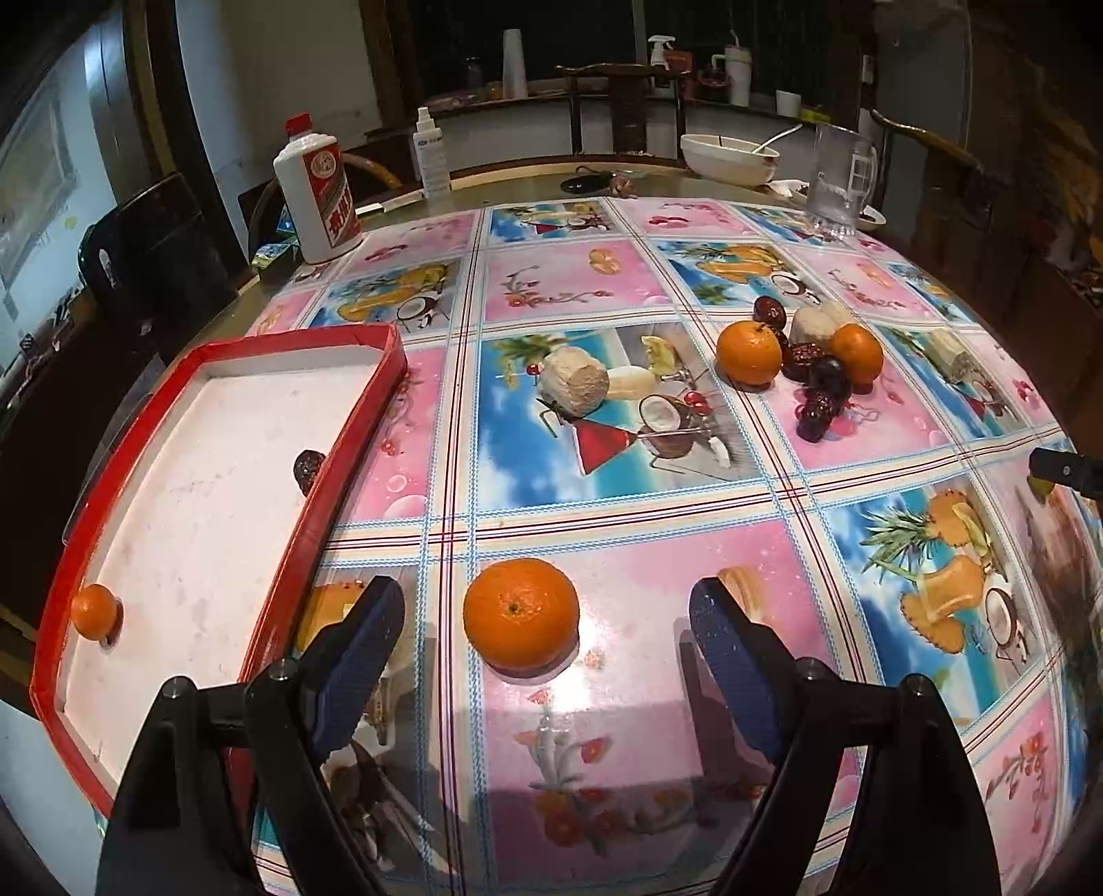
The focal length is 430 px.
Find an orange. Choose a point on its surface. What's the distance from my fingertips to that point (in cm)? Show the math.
Where the fingertips would meet: pixel (546, 576), depth ~ 13.1 cm
Orange: pixel (521, 614), depth ~ 11.5 cm
Forward = object depth - fingertip depth = 11.5 - 13.1 = -1.6 cm
Right of the fingertips ~ -0.7 cm
Down from the fingertips ~ 0.7 cm
Total distance = sqrt(forward**2 + right**2 + down**2) = sqrt((-1.6)**2 + (-0.7)**2 + 0.7**2) = 1.9 cm
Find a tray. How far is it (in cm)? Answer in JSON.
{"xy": [207, 359], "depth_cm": 24.4}
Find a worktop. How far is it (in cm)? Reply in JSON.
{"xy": [621, 724], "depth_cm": 11.7}
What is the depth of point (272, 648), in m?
0.120
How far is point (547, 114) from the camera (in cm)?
107.4
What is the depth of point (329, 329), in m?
0.222
